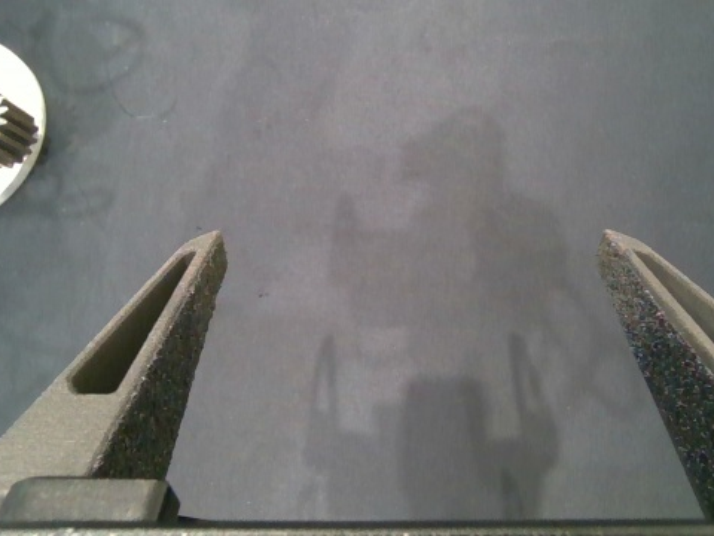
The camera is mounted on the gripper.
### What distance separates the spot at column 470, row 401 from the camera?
~263 mm

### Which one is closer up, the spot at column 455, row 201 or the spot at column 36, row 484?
the spot at column 36, row 484

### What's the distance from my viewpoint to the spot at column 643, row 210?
~270 mm

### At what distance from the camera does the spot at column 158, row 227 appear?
~304 mm

